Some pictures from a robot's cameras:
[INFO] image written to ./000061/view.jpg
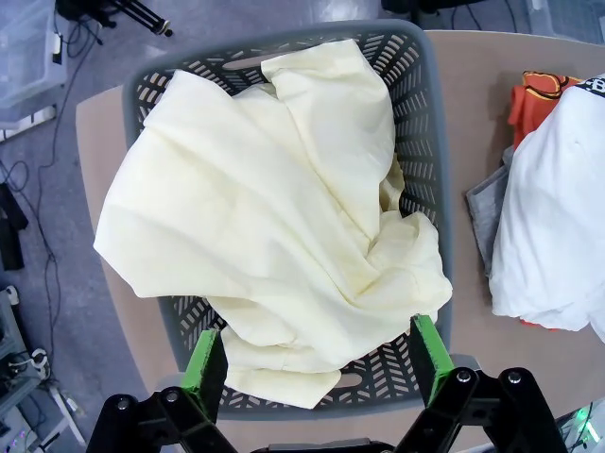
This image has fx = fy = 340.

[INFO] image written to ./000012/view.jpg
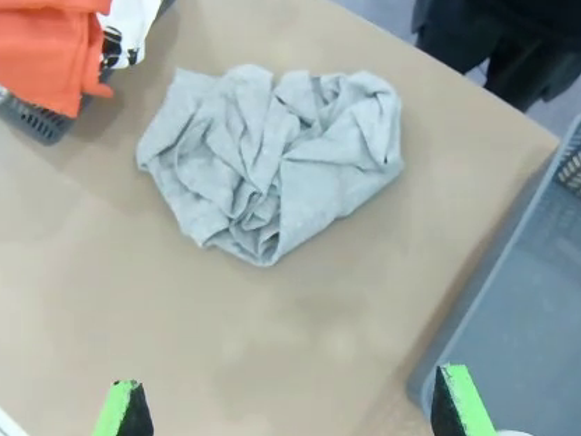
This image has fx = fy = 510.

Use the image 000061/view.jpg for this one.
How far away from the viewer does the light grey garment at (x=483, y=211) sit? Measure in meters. about 0.325 metres
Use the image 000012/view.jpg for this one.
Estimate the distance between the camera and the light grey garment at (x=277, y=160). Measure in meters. about 0.469 metres
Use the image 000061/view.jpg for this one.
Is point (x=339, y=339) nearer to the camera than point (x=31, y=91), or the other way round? point (x=339, y=339)
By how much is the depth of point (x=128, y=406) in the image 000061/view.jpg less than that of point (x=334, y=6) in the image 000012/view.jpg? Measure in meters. 0.487 metres
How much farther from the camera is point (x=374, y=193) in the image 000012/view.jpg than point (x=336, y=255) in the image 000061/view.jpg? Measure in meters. 0.313 metres
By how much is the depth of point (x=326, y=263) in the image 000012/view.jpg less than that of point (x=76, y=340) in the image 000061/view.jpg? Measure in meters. 0.960 metres
